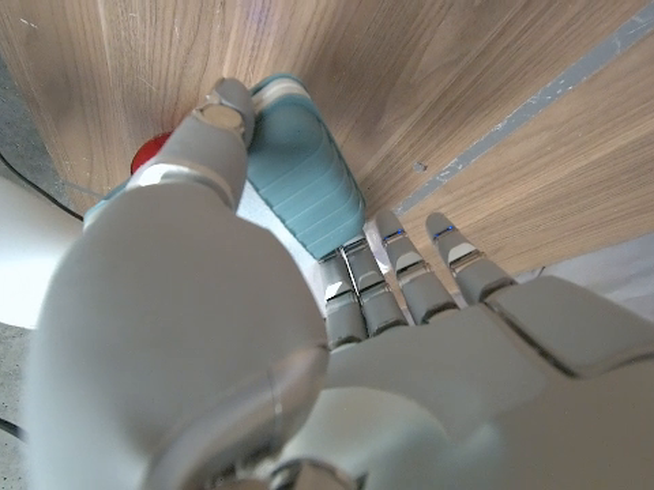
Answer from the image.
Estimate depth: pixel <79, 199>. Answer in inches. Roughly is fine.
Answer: About 24 in.
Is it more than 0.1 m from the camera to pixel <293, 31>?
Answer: Yes.
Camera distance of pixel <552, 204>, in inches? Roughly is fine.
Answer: About 14 in.
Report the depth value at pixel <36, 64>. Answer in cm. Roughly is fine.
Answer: About 36 cm.
